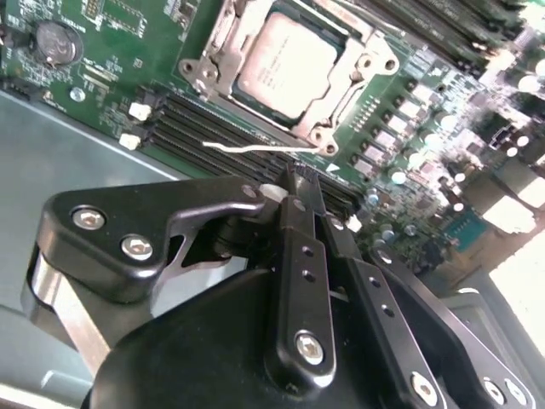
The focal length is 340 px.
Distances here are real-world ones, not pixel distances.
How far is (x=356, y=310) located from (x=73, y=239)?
2.66 inches

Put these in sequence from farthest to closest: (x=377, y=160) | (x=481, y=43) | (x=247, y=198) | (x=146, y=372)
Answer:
1. (x=377, y=160)
2. (x=481, y=43)
3. (x=247, y=198)
4. (x=146, y=372)

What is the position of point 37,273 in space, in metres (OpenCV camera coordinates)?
(-0.053, 0.016, 0.075)

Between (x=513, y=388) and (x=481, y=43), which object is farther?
(x=481, y=43)

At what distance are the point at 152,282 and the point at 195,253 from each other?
0.120ft

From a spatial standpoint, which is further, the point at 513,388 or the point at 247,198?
the point at 247,198

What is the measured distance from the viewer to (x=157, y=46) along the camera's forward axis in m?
0.18

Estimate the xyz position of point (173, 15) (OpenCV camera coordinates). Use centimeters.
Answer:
(-5.1, -9.6, 17.3)

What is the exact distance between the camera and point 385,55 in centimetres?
17.5

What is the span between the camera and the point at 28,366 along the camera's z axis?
0.10 metres

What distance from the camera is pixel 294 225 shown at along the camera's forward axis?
0.365 feet

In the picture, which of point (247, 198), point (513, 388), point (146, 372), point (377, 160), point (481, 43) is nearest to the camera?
point (146, 372)

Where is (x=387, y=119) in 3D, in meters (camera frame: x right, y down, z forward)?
(0.065, -0.046, 0.190)

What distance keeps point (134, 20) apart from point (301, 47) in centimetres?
8.9

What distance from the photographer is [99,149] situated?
0.20 meters

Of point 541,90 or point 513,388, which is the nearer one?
point 513,388

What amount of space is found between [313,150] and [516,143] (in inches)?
4.42

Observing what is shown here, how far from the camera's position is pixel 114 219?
0.253 ft

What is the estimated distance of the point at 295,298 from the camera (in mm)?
76

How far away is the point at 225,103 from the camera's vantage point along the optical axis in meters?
0.19

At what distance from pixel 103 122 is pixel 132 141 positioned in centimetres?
3.1

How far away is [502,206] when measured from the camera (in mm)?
187

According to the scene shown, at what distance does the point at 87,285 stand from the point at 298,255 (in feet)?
0.17
